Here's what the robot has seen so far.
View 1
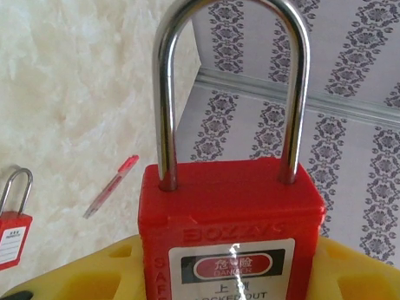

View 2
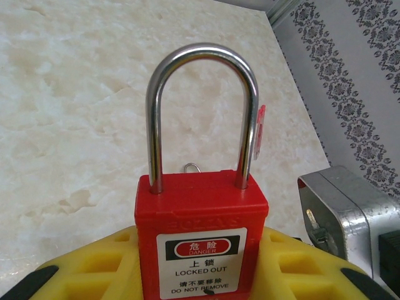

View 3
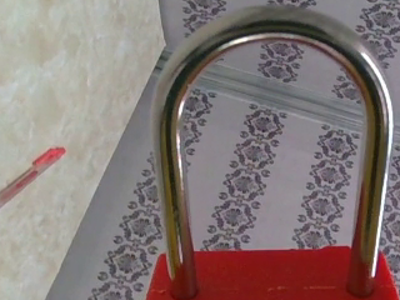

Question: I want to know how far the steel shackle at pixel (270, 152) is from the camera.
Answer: 84.1 cm.

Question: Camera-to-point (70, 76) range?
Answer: 57.4 cm.

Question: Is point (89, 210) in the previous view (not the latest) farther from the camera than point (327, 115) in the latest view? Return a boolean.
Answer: False

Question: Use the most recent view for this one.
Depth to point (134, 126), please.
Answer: 86.2 cm.

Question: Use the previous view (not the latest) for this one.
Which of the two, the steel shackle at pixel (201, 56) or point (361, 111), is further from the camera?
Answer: Point (361, 111).

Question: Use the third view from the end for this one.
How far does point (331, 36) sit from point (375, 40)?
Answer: 7.7 cm.

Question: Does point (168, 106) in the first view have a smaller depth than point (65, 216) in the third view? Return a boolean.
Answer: True

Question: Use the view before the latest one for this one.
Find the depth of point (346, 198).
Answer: 9.7 cm.

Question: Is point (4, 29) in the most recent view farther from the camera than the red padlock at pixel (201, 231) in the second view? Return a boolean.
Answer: True

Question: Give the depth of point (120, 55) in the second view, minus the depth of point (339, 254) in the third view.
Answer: 35.0 cm.

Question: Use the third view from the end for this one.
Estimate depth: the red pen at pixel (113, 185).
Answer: 51.3 cm.

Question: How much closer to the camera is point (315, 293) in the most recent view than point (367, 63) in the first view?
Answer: 57.5 cm.

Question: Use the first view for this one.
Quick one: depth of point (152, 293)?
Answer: 7.7 cm.

